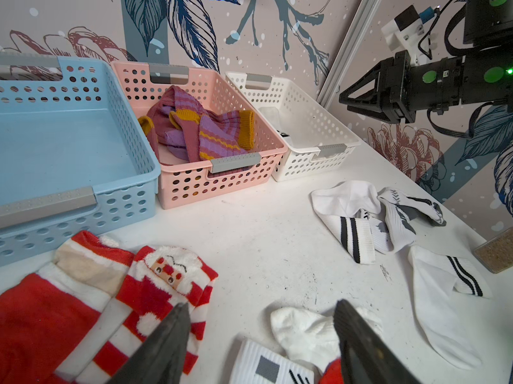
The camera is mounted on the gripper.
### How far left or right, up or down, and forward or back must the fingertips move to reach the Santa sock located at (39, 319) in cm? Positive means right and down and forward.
[-19.0, +9.2, +5.6]

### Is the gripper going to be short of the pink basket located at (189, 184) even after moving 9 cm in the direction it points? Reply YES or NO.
YES.

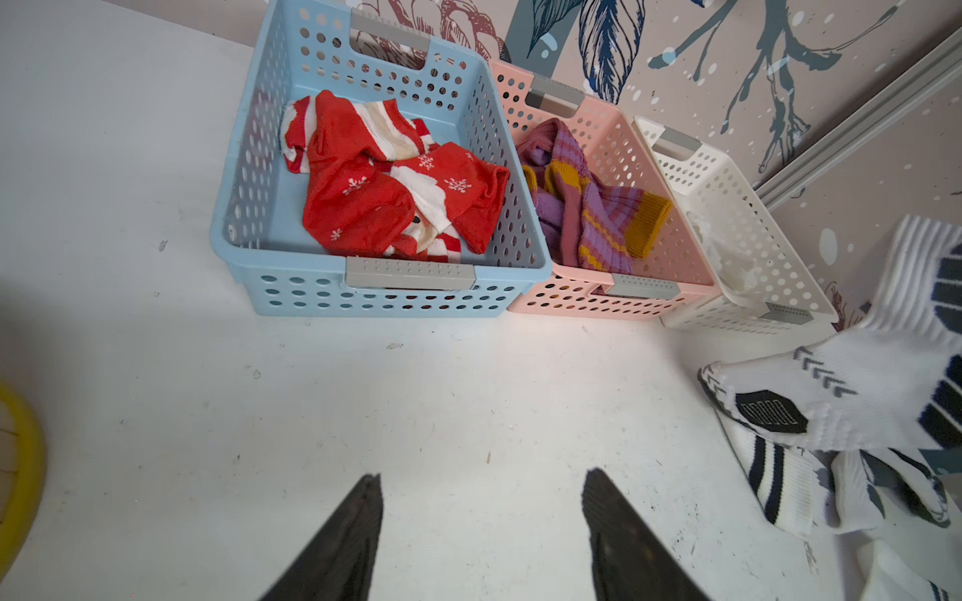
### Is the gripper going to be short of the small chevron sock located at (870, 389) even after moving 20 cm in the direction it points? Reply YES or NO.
NO.

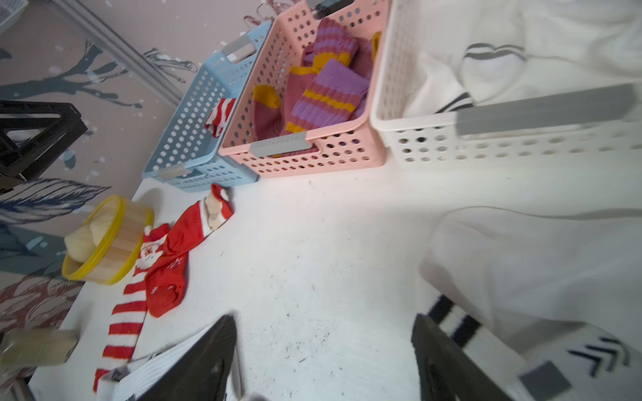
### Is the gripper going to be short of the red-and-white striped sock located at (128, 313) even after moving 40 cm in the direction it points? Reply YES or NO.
NO.

